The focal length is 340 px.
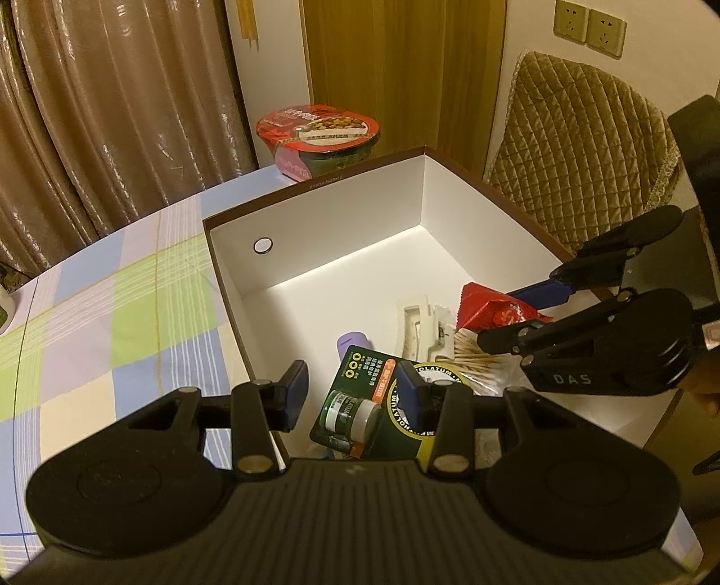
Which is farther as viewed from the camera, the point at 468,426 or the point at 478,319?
the point at 478,319

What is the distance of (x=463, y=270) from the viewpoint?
378mm

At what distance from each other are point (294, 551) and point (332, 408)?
0.19 meters

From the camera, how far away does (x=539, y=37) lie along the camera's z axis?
1.691 feet

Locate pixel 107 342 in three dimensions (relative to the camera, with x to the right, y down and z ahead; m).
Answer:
(-0.313, 0.071, 0.338)

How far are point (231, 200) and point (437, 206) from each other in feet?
1.05

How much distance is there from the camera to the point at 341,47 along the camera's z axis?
49.2 cm

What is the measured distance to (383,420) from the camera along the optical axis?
0.24 meters

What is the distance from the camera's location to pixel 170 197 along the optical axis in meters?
1.35

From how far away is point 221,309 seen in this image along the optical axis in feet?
1.20

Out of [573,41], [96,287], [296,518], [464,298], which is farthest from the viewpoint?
[573,41]

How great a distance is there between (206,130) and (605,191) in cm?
139.7

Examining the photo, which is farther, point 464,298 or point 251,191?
point 251,191

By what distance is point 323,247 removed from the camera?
374 mm

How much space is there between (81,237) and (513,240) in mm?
1660

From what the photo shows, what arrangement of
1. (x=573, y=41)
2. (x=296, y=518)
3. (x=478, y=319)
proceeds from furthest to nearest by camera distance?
(x=573, y=41) → (x=478, y=319) → (x=296, y=518)

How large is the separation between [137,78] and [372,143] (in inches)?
45.92

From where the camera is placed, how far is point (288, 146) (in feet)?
1.38

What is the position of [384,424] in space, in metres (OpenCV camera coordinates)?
(0.023, 0.104, 0.239)

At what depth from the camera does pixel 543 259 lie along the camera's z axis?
0.26 m

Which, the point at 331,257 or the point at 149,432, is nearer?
the point at 149,432

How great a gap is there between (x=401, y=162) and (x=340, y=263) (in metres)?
0.14

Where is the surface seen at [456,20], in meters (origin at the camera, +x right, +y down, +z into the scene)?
(0.219, -0.574, 0.526)
